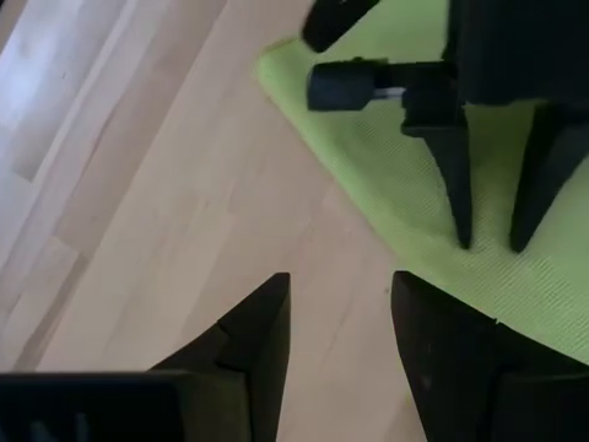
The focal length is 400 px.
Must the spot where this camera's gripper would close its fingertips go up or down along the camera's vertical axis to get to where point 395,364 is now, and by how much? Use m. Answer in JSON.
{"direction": "down", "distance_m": 0.060}

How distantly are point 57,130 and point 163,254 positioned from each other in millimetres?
158

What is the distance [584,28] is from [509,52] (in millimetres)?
21

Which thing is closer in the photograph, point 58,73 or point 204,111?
point 204,111

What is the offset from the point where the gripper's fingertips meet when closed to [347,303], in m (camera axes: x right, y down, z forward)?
(0.020, 0.029, 0.126)

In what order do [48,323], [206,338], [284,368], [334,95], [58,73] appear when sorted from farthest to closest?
[58,73]
[48,323]
[334,95]
[284,368]
[206,338]

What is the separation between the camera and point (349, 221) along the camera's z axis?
24.4cm

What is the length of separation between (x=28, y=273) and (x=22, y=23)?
240mm

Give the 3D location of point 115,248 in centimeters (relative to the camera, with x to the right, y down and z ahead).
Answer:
(-13.3, 2.1, 29.7)

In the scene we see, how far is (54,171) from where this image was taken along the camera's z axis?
332mm

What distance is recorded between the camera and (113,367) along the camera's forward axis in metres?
0.279

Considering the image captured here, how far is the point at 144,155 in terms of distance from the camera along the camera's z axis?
0.998 feet

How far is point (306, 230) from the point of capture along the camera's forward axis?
0.252 meters

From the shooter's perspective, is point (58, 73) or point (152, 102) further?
point (58, 73)

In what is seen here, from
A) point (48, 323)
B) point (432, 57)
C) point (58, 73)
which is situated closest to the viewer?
point (432, 57)

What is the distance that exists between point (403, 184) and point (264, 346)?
0.618 ft

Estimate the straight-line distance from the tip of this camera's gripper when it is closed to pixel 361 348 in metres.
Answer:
0.132

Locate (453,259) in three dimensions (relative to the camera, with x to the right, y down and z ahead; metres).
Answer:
(0.089, 0.022, 0.220)

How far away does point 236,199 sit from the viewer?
27.2 centimetres

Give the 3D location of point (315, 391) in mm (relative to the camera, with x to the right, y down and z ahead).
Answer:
(13, 100, 231)

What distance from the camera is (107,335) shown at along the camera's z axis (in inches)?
11.25

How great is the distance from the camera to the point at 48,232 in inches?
12.66

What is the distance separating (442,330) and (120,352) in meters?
0.265

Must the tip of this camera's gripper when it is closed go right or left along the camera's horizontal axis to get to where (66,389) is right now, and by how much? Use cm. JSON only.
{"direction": "left", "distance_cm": 3.2}

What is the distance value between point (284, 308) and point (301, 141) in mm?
192

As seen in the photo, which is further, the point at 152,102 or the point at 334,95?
the point at 152,102

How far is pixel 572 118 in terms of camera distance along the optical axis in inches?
6.88
